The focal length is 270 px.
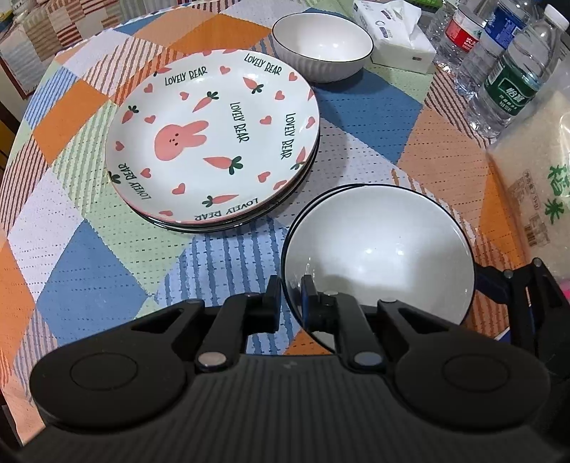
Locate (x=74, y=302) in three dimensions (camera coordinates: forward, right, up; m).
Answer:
(0.191, -0.213, -0.083)

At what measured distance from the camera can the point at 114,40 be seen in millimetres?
328

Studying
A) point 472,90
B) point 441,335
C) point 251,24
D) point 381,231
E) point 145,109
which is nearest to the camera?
point 441,335

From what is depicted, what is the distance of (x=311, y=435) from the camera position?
3.7cm

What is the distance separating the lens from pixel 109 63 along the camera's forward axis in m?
0.301

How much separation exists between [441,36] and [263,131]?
358 mm

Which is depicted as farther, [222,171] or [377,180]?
[377,180]

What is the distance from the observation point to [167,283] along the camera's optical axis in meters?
0.208

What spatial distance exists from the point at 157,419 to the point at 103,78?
443 mm

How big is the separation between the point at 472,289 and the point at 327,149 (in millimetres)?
188

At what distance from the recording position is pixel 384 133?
272mm

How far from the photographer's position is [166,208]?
0.621 feet

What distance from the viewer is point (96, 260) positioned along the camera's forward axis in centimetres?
20.8

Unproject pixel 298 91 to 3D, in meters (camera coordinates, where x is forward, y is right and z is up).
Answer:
(0.230, 0.009, 0.122)

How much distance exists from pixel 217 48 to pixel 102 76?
18.9 cm

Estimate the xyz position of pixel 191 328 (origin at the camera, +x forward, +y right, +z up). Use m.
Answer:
(0.076, -0.031, -0.035)

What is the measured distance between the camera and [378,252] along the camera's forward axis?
17.2cm

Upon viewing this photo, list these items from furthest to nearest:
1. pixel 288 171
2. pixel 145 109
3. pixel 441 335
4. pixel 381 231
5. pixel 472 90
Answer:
pixel 472 90 → pixel 145 109 → pixel 288 171 → pixel 381 231 → pixel 441 335

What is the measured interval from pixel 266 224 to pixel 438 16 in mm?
454

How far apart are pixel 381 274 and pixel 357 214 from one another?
0.045 meters

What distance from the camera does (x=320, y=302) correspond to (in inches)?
3.94

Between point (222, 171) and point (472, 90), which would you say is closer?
point (222, 171)

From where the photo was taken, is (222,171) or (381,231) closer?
(381,231)
